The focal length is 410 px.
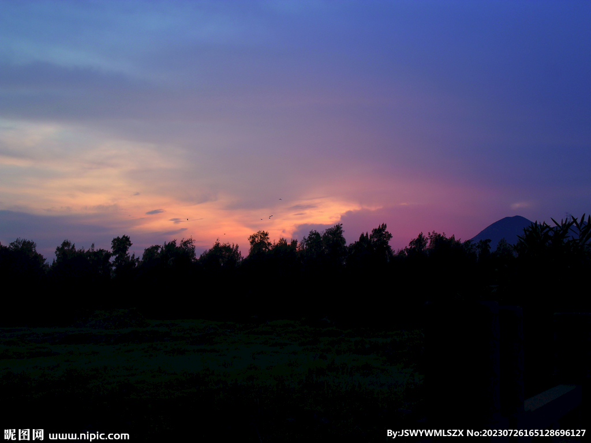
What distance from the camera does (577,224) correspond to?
6.40 metres

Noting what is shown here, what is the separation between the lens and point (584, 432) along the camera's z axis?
13.5ft

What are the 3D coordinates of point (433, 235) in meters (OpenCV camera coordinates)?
(13.91, 1.42, 41.00)

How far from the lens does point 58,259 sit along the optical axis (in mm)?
56250

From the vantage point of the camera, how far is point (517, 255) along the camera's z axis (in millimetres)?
6660

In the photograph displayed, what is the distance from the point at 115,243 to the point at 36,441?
63.0m

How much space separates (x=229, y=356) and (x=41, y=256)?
228ft

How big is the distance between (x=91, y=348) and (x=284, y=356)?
9.20m

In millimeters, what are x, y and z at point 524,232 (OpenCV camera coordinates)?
(3723, 173, 6613)

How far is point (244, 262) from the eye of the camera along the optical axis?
3944 cm

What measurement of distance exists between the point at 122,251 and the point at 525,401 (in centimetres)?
6705

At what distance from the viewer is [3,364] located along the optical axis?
13258mm

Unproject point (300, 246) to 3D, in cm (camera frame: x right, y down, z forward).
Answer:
(72, 367, 5962)

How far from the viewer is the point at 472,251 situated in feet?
119

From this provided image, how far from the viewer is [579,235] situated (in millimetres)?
6375

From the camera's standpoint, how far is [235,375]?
10508 millimetres

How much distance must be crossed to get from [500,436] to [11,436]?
6.79 m
